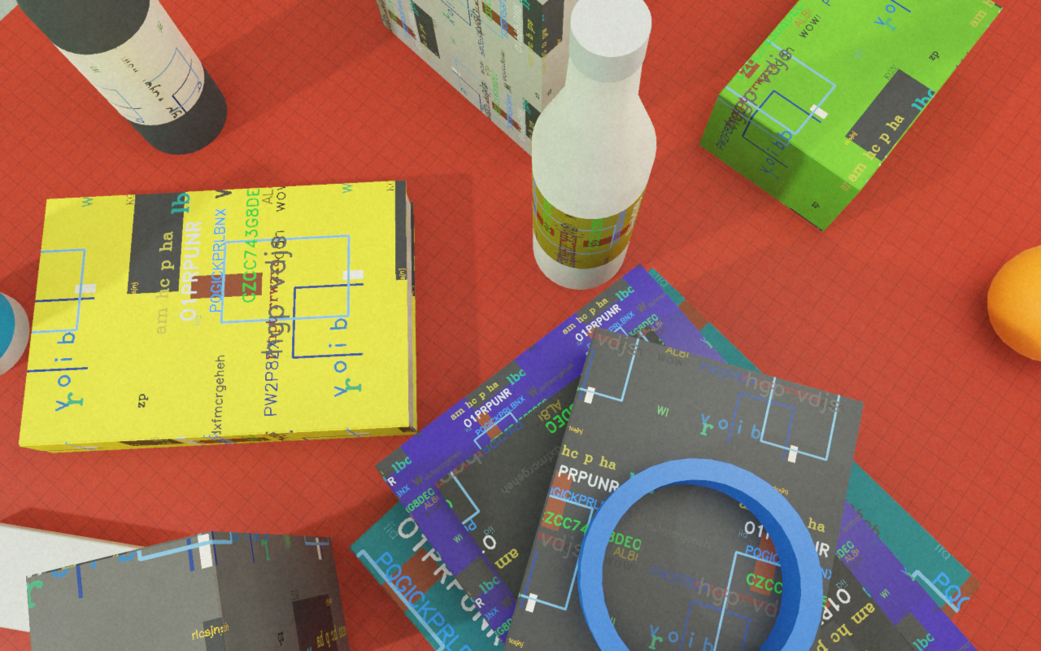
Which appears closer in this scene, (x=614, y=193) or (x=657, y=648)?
(x=657, y=648)

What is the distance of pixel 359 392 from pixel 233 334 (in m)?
0.084

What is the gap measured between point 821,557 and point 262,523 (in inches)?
12.38

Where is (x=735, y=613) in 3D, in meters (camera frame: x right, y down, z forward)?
(0.088, 0.117, 0.330)

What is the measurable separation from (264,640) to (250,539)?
4.1cm

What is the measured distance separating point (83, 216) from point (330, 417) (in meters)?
0.204

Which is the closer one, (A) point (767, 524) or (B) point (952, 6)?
(A) point (767, 524)

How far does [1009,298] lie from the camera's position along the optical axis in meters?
0.464

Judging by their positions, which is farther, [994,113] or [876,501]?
[994,113]

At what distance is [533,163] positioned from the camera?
0.401 meters

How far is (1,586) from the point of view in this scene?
0.455 metres

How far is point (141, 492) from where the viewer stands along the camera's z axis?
19.19 inches

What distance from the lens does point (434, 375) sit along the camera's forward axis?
503 mm

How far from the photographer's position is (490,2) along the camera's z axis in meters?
0.418

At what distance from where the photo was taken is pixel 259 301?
48.2cm

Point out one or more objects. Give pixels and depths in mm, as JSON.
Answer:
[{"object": "book", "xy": [224, 318], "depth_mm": 480}]

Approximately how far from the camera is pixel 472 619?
1.306 feet

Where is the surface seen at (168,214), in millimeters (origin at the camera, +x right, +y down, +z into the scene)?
(-216, -68, 498)
